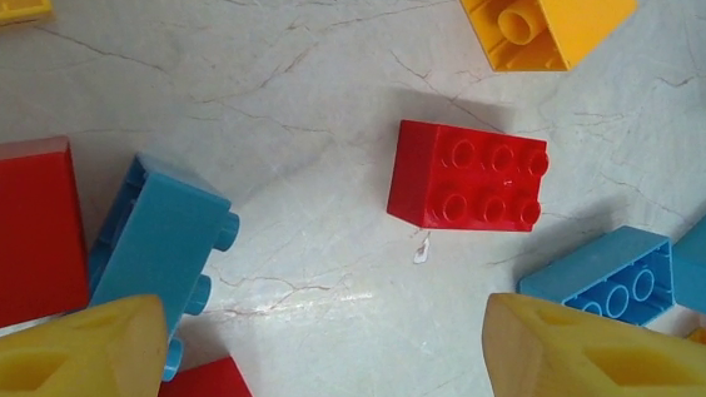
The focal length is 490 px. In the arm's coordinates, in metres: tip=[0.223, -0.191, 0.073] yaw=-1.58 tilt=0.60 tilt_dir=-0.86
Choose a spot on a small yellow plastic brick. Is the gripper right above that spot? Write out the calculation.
Small yellow plastic brick: at (553, 1)
Going straight down, the gripper lands at: (233, 245)
Gap right in the picture ≈ 0.086 m
Gap up in the picture ≈ 0.070 m
Picture right, in the arm's axes = (cos(yaw), sin(yaw)) = (cos(-1.58), sin(-1.58)) = (-0.009, -1.000)
Picture up, in the arm's axes = (-sin(yaw), cos(yaw)) = (1.000, -0.009)
Move = gap right × picture right + gap up × picture up = 0.086 × (-0.009, -1.000) + 0.070 × (1.000, -0.009) = (0.069, -0.087) m
Target = tip + move = (0.223, -0.191) + (0.069, -0.087) = (0.292, -0.278) m
Distance to move = √(0.069² + (-0.087)²) = 0.111 m
Lined up (within 0.02 m)? 0.111 ≥ 0.02, so no
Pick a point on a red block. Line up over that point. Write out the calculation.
Red block: at (461, 178)
Going straight down, the gripper lands at: (233, 245)
Gap right in the picture ≈ 0.066 m
Gap up in the picture ≈ 0.018 m
Picture right, in the arm's axes = (cos(yaw), sin(yaw)) = (cos(-1.58), sin(-1.58)) = (-0.009, -1.000)
Picture up, in the arm's axes = (-sin(yaw), cos(yaw)) = (1.000, -0.009)
Move = gap right × picture right + gap up × picture up = 0.066 × (-0.009, -1.000) + 0.018 × (1.000, -0.009) = (0.017, -0.066) m
Target = tip + move = (0.223, -0.191) + (0.017, -0.066) = (0.240, -0.257) m
Distance to move = √(0.017² + (-0.066)²) = 0.068 m
Already lined up (within 0.02 m)? 0.068 ≥ 0.02, so no
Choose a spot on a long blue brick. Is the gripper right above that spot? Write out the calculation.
Long blue brick: at (617, 277)
Going straight down, the gripper lands at: (233, 245)
Gap right in the picture ≈ 0.148 m
Gap up in the picture ≈ -0.030 m
Picture right, in the arm's axes = (cos(yaw), sin(yaw)) = (cos(-1.58), sin(-1.58)) = (-0.009, -1.000)
Picture up, in the arm's axes = (-sin(yaw), cos(yaw)) = (1.000, -0.009)
Move = gap right × picture right + gap up × picture up = 0.148 × (-0.009, -1.000) + (-0.030) × (1.000, -0.009) = (-0.031, -0.148) m
Target = tip + move = (0.223, -0.191) + (-0.031, -0.148) = (0.192, -0.339) m
Distance to move = √((-0.031)² + (-0.148)²) = 0.151 m
Lined up (within 0.02 m)? 0.151 ≥ 0.02, so no
